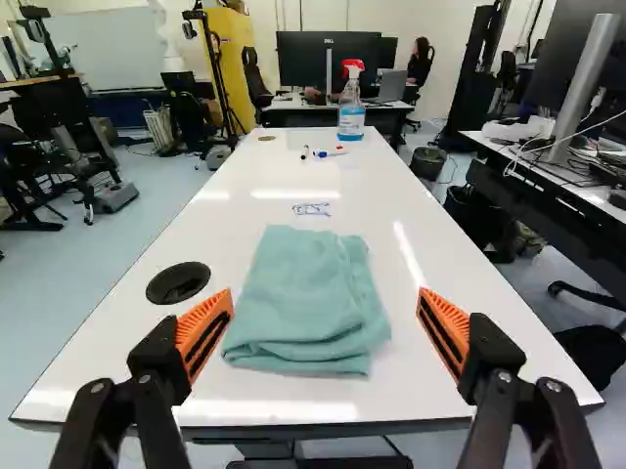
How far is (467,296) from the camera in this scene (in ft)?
1.037

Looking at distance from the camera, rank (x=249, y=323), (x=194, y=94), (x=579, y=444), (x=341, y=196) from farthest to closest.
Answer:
1. (x=194, y=94)
2. (x=341, y=196)
3. (x=249, y=323)
4. (x=579, y=444)

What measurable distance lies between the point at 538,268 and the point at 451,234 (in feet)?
5.037

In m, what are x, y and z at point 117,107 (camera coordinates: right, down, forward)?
(-3.736, -2.475, 4.137)

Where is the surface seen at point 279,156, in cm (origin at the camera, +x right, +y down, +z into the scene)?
(-14.9, -29.9, 80.3)

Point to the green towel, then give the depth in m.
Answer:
(308, 303), 0.278 m

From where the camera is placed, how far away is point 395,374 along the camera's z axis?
8.80 inches

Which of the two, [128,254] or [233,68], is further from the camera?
[233,68]

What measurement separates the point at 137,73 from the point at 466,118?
210.17 inches

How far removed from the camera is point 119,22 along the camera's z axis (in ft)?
11.341

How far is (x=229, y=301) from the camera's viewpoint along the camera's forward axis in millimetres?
177

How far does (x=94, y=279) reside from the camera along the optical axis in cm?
141.4

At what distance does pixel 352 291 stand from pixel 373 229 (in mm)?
193

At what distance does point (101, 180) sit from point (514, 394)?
10.862ft

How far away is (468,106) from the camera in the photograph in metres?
3.143

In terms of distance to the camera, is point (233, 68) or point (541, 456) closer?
point (541, 456)

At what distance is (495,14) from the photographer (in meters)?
2.664

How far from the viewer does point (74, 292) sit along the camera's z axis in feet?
4.366
